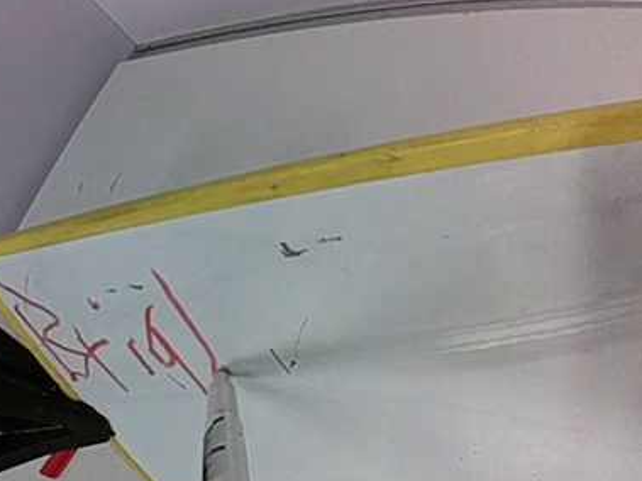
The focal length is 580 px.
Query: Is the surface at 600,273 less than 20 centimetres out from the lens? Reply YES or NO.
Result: YES
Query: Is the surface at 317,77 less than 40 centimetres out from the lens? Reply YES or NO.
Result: NO
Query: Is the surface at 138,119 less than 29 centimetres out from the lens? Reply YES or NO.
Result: NO
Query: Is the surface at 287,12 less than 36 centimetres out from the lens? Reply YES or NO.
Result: NO
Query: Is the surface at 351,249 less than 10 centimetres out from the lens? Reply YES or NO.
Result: NO
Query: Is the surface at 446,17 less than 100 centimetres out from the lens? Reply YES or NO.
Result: YES
